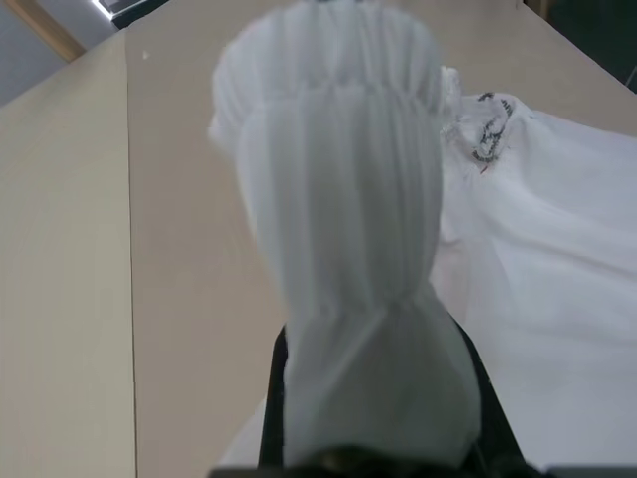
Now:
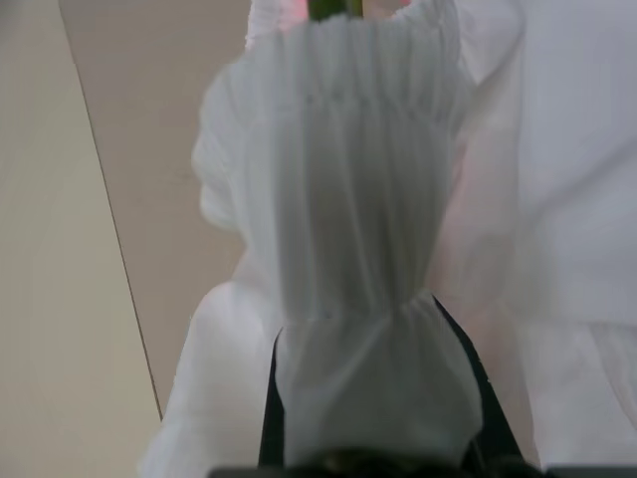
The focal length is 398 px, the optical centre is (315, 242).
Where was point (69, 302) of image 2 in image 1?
[75, 320]
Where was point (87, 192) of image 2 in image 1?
[115, 231]
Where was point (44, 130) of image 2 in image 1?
[87, 174]
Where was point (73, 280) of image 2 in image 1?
[83, 302]
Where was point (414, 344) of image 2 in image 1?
on the gripper
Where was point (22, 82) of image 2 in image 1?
[77, 132]
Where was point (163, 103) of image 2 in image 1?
[199, 174]
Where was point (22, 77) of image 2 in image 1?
[78, 129]
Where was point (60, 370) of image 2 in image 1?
[50, 381]
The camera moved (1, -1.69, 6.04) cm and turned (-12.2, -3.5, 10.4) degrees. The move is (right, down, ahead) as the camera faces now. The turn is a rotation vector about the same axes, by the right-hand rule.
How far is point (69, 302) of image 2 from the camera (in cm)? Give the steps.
Match in image 1: (75, 320)
Lens distortion: small
Corrected for the turn = (75, 320) rotated by (12.2, 3.5, -10.4) degrees = (122, 271)
Shift in x = 122 - 69 = 53 px
Pixels from centre = 122 - 315 = -193 px
Depth = (focal length * move right - pixels from centre * move ahead) / shift = (398 * 1 - (-193) * 6.04) / 53 = (398 - (-1165.72)) / 53 = 1563.72 / 53 = 29.5 cm
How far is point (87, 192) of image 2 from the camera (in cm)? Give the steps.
Match in image 1: (115, 231)
Lens distortion: small
Corrected for the turn = (115, 231) rotated by (12.2, 3.5, -10.4) degrees = (135, 181)
Shift in x = 135 - 87 = 48 px
Pixels from centre = 135 - 315 = -180 px
Depth = (focal length * move right - pixels from centre * move ahead) / shift = (398 * 1 - (-180) * 6.04) / 48 = (398 - (-1087.2)) / 48 = 1485.2 / 48 = 30.9 cm
